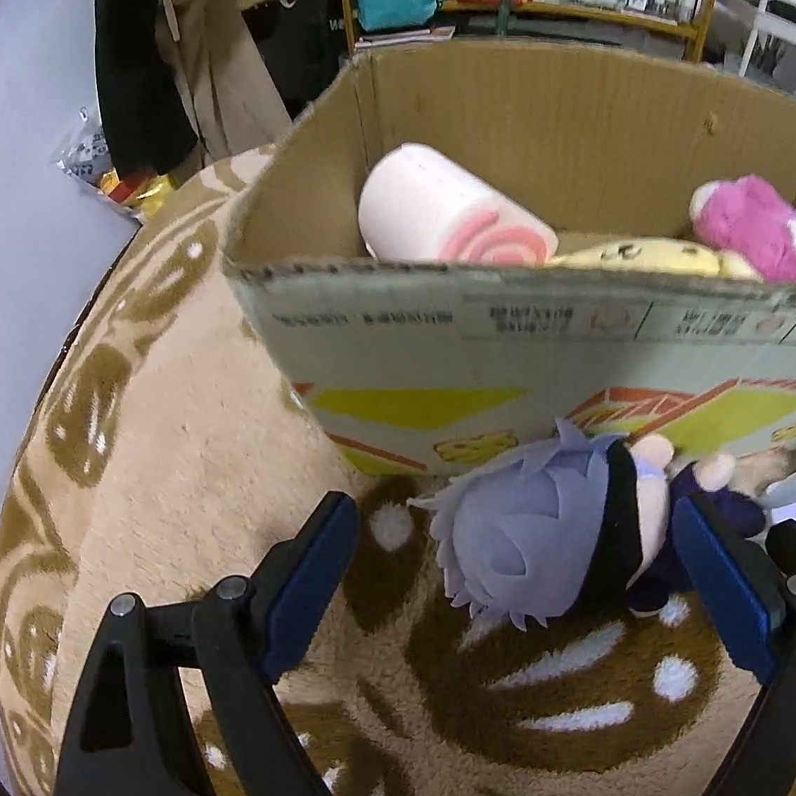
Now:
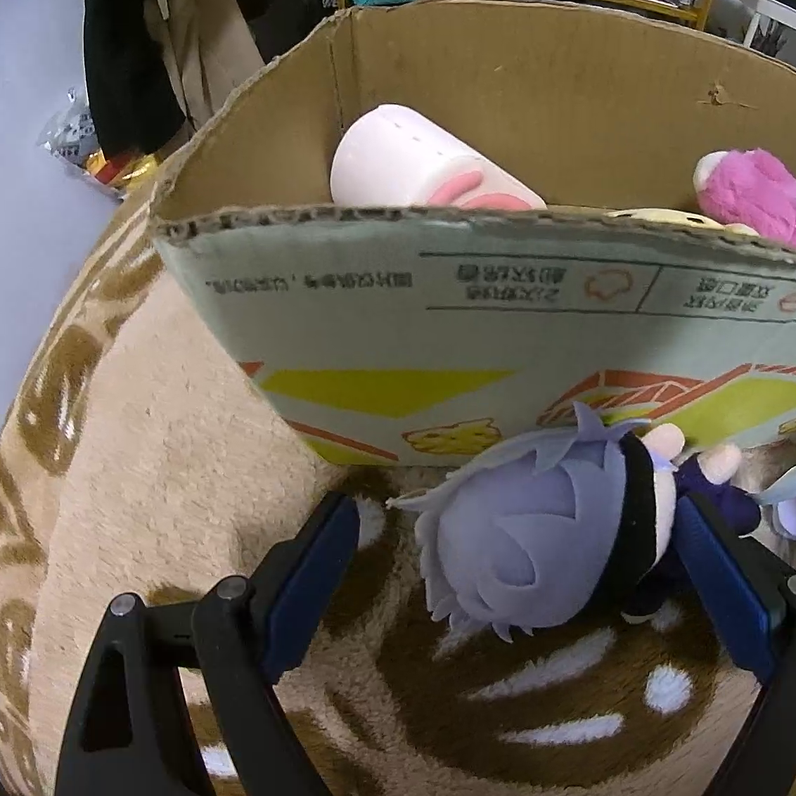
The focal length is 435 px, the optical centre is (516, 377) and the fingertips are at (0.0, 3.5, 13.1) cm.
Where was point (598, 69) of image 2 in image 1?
[600, 106]
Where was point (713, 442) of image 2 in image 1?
[709, 450]
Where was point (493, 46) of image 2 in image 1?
[503, 86]
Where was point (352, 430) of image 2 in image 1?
[388, 443]
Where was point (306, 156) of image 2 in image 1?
[338, 195]
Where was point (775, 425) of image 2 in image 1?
[768, 432]
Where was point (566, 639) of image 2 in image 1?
[579, 631]
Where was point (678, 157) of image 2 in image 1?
[676, 186]
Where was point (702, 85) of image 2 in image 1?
[698, 117]
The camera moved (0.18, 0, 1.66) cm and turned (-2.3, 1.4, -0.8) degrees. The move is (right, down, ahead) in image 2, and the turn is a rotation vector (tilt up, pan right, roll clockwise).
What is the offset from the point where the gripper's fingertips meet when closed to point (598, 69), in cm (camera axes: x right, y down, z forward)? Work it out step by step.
In image 1: (600, 106)
Lens distortion: too large to triangulate
Estimated depth ≈ 14.8 cm
Right of the camera ≈ 3.5 cm
Down from the camera ≈ -13.1 cm
From the fingertips = (right, down, depth) − fingertips = (3.5, -13.1, 14.8) − (0.0, 3.5, 13.1) = (3.5, -16.6, 1.7) cm
Between the fingers? no
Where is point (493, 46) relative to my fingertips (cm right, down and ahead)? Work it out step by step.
In image 1: (503, 86)
Lens distortion: too large to triangulate
Estimated depth ≈ 13.7 cm
Right of the camera ≈ -0.9 cm
Down from the camera ≈ -13.3 cm
From the fingertips = (right, down, depth) − fingertips = (-0.9, -13.3, 13.7) − (0.0, 3.5, 13.1) = (-0.9, -16.8, 0.6) cm
Between the fingers? no
